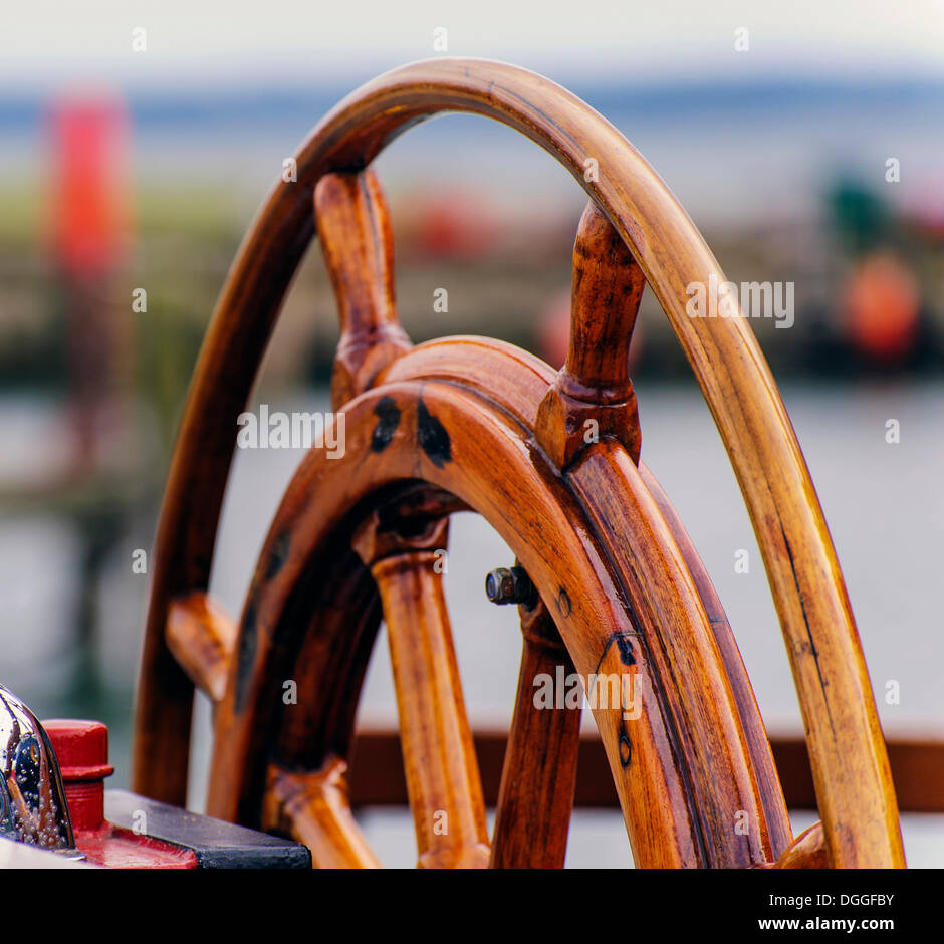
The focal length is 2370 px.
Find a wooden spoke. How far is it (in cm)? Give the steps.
Pixel: (427, 695)
Endpoints: (399, 530), (459, 867)
Size in the image = √((459 − 399)² + (867 − 530)²) = 342 px
Actual size ≈ 17.4 cm
Depth = focal length × actual size / size in the image = 2370 × 17.4 / 342 = 120.6 cm
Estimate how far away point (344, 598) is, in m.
1.313
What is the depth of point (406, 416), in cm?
117.6
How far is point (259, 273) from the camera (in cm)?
136.0
